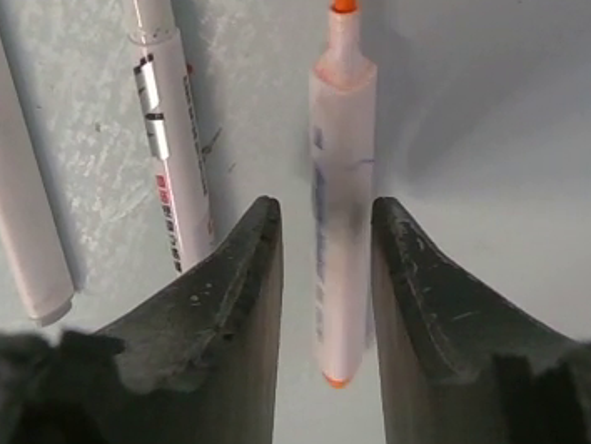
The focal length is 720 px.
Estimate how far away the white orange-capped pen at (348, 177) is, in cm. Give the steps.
Real size ≈ 1.1 cm
Endpoints: (314, 177), (371, 177)
Size in the image = 371 − 314 = 57 px
Depth = focal length × real size / size in the image = 720 × 1.1 / 57 = 13.9 cm
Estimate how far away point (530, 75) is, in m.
0.133
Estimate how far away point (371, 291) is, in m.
0.168
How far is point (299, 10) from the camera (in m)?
0.132
